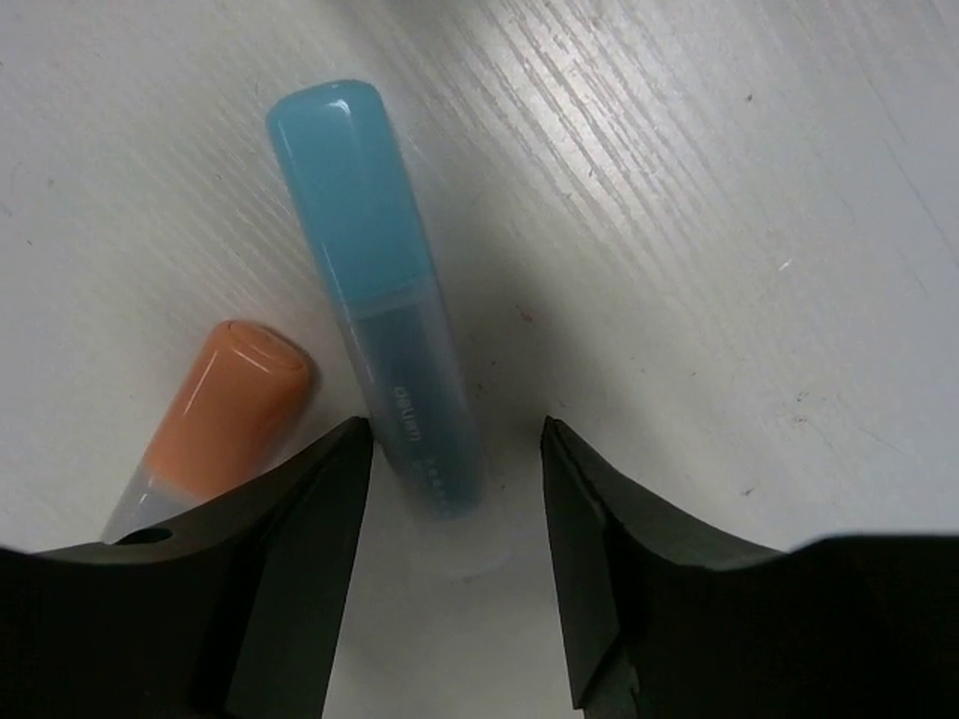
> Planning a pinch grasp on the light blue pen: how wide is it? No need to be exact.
2 centimetres
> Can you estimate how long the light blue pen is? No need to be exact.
12 centimetres
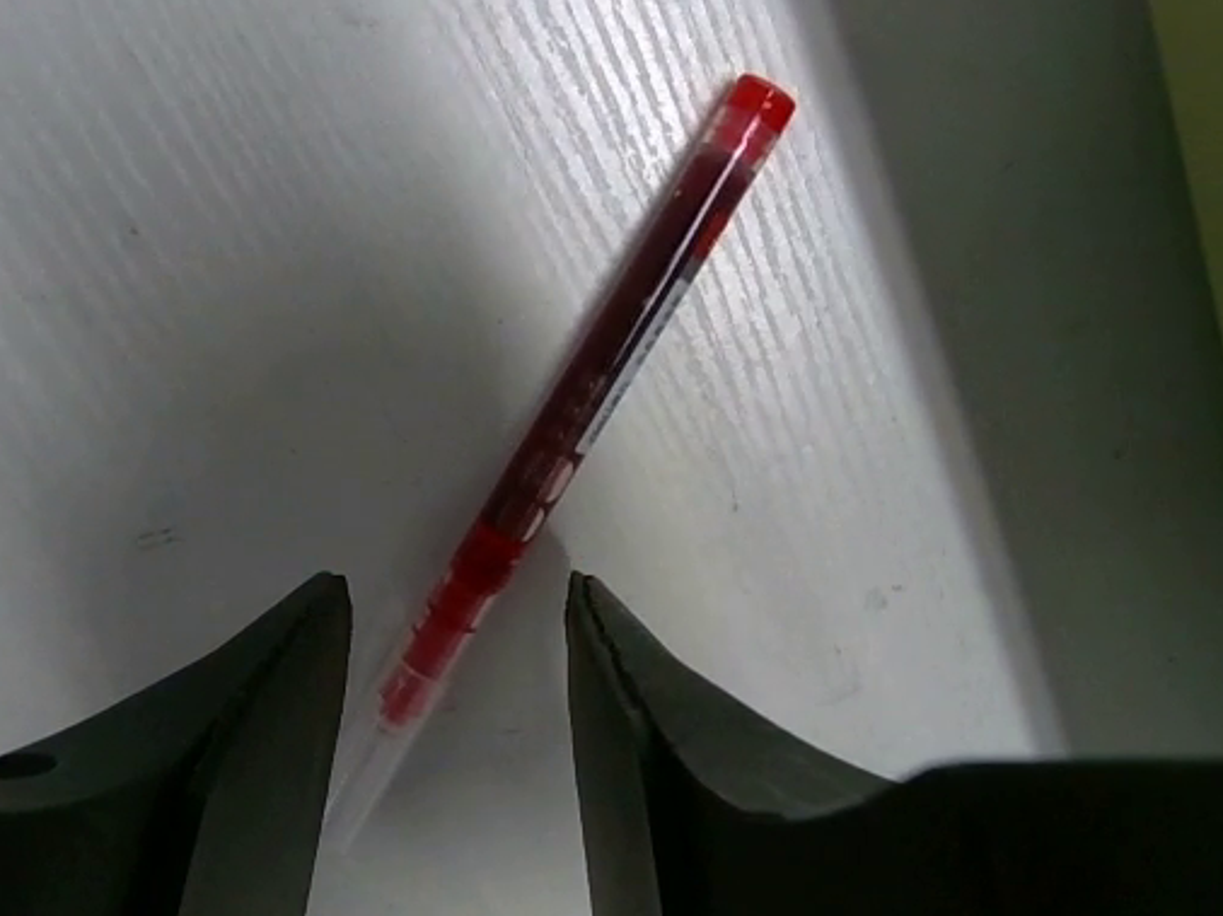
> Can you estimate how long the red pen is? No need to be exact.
14 centimetres
